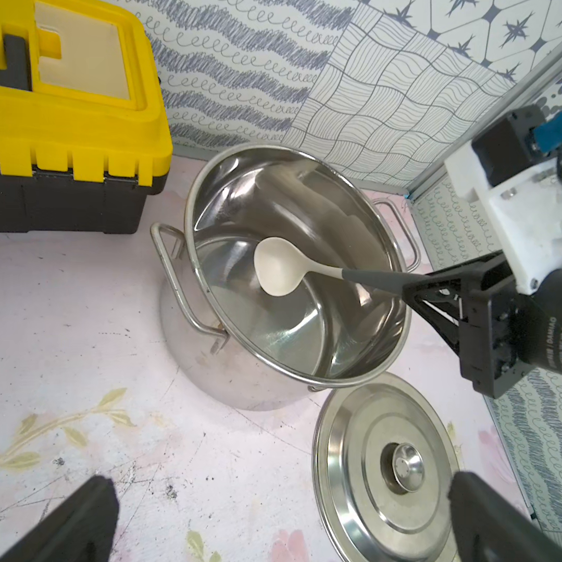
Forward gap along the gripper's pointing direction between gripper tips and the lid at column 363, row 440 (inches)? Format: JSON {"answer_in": 11.2}
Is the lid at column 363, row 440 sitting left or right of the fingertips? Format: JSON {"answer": "right"}
